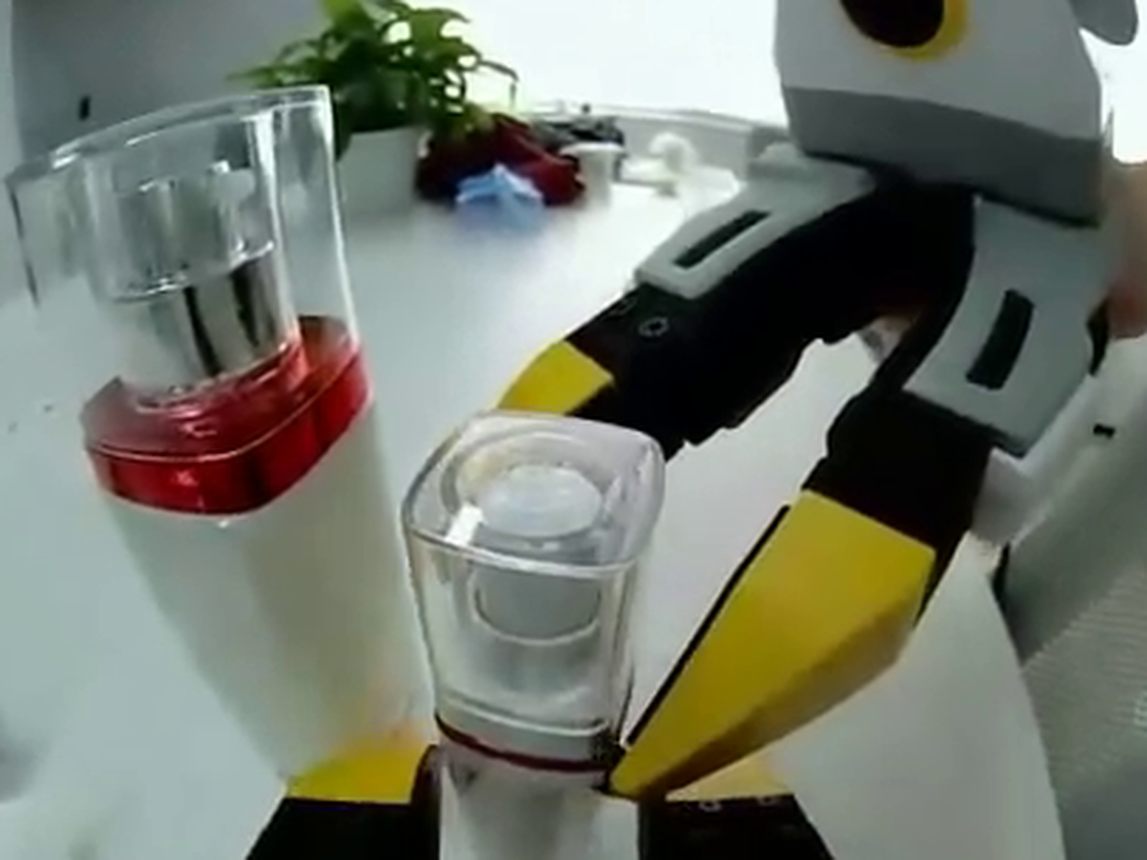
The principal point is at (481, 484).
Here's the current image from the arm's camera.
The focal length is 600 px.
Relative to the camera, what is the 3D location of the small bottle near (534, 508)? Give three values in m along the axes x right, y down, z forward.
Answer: 0.002, 0.002, 0.068
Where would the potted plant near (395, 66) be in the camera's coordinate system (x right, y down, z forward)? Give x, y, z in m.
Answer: -0.176, -0.605, 0.678
